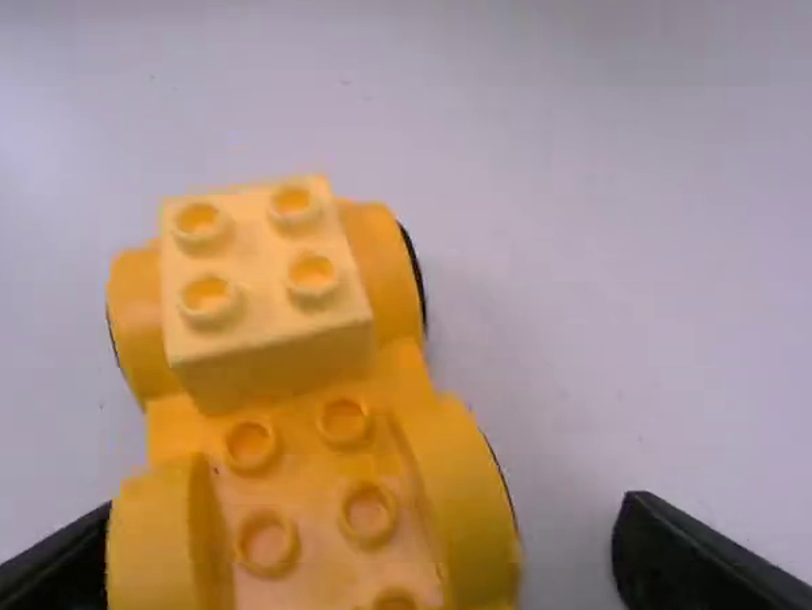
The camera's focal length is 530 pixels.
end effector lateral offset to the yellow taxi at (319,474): Left by 1.1 cm.
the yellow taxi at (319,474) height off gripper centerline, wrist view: Up by 1.5 cm.
